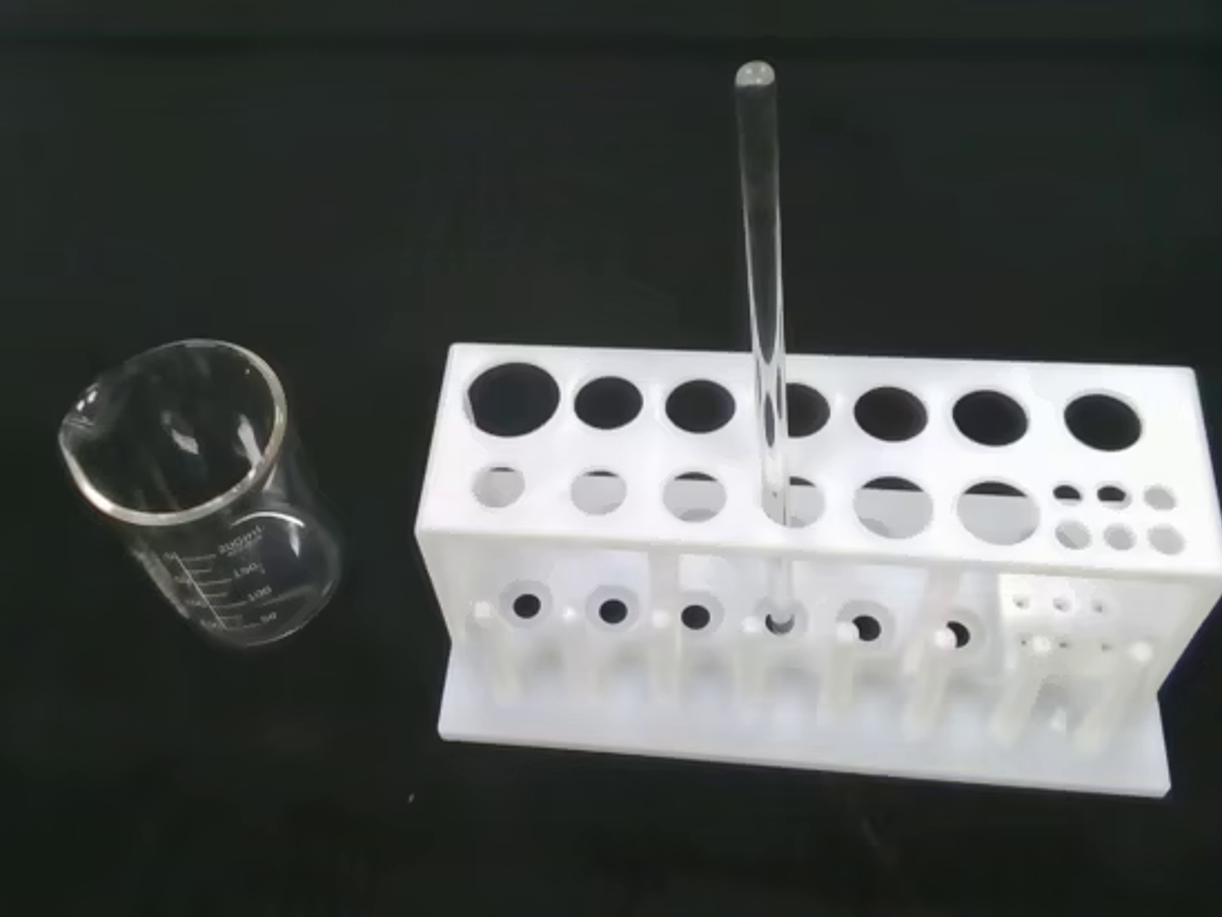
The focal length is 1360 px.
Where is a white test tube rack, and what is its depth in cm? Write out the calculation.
Location: (617, 628)
Endpoints: (815, 766), (830, 357)
Size in pixels = sqrt((830 - 815)**2 + (766 - 357)**2) = 409 px
Real size ~ 13.1 cm
Distance = focal length * real size / size in pixels = 1360 * 13.1 / 409 = 43.6 cm
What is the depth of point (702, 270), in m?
0.562
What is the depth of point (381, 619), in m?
0.483
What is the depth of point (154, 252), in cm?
59.6
